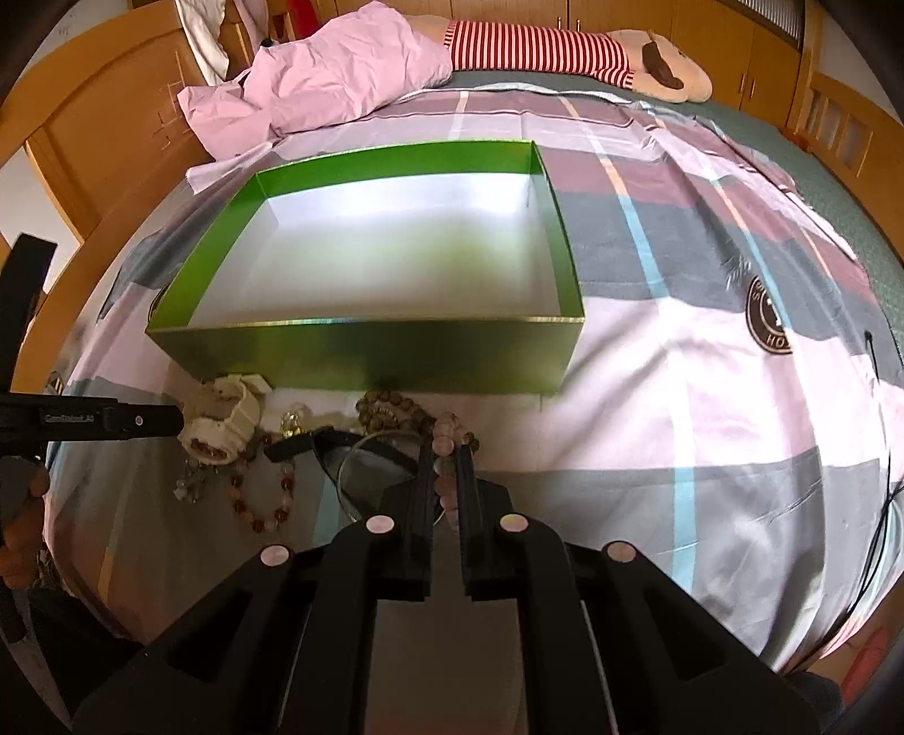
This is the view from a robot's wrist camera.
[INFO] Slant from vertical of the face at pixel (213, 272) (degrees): 1
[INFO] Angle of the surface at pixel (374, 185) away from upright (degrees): 3
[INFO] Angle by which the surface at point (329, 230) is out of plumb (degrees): 90
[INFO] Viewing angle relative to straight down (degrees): 31
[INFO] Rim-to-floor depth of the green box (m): 0.07
